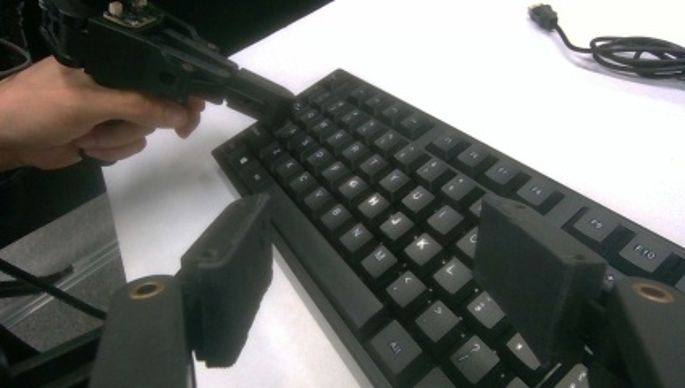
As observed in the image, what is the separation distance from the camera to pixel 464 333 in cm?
13.9

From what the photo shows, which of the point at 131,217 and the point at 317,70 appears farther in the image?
the point at 317,70

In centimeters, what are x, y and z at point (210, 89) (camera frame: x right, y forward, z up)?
(-7.9, 21.0, 6.2)

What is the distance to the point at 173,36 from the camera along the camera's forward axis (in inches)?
8.64

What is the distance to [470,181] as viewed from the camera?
18.2cm

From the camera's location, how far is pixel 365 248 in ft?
0.575

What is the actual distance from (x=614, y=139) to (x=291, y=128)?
20.4 cm

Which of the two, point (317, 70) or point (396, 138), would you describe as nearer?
point (396, 138)

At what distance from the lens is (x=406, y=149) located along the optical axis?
209 millimetres

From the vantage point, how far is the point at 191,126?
0.805 feet

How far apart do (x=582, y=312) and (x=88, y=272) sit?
1404 millimetres

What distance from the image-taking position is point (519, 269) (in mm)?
80

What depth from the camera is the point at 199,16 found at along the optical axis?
48.3 cm

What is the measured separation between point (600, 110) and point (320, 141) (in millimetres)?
181

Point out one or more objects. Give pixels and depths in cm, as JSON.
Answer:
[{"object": "keyboard", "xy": [388, 162], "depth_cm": 20.6}]

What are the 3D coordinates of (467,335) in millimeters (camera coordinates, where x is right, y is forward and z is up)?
(50, 138, -56)

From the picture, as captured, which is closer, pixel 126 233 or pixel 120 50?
pixel 120 50

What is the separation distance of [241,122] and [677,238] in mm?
301
